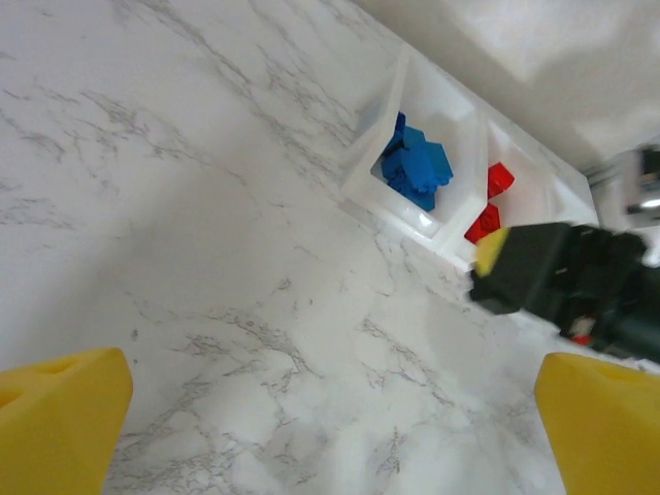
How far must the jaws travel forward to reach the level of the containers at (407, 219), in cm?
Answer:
28.1 cm
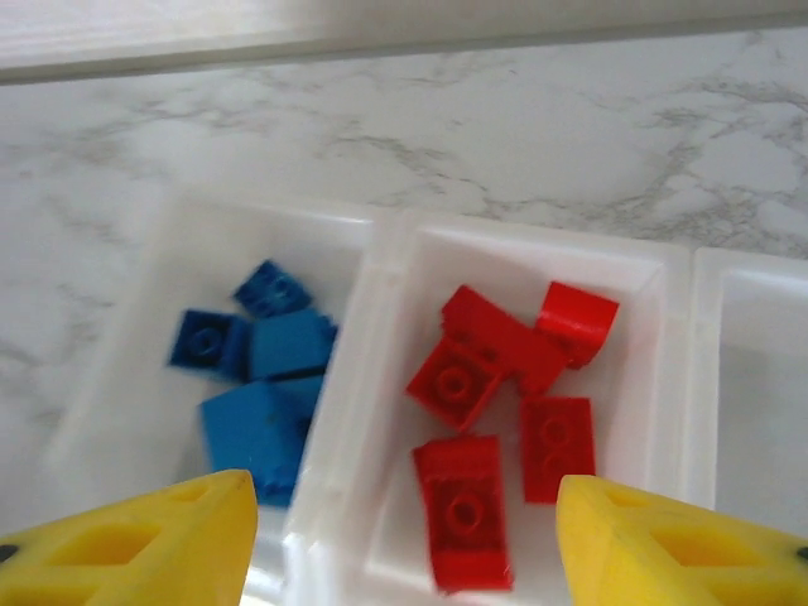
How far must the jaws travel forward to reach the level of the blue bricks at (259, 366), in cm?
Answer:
14.7 cm
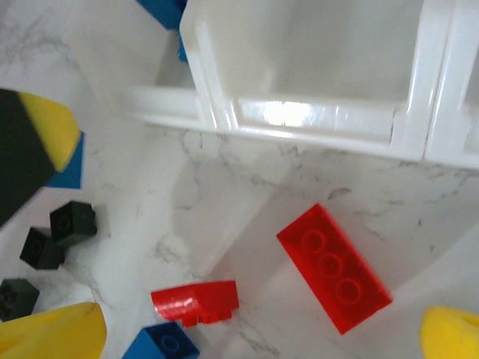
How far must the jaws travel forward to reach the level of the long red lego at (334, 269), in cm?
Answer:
7.2 cm
